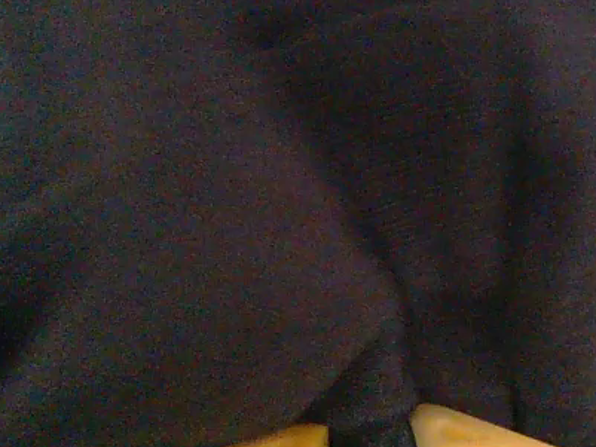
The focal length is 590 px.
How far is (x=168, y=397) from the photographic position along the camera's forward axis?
3.20 inches

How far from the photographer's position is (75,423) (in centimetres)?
8.0

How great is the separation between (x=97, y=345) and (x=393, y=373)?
0.137ft

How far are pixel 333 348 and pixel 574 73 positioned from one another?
5.0cm

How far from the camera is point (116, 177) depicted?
7.4 cm

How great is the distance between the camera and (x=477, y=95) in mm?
75

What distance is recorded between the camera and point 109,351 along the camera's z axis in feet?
0.260

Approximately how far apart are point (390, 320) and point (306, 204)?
2.2cm

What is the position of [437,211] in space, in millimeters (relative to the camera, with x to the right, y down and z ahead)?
(20, -2, 81)

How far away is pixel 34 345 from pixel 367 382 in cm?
4.6

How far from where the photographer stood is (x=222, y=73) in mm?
73

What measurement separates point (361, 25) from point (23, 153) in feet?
0.144

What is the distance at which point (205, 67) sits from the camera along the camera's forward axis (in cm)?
7.2

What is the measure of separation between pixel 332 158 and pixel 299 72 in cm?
1.2

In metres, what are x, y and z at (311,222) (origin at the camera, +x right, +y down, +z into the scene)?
(0.002, 0.000, 0.079)

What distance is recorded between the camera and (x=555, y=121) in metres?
0.076

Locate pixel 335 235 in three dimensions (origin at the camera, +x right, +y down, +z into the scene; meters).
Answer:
(0.005, 0.002, 0.080)

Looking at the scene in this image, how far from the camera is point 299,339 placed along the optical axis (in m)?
0.082
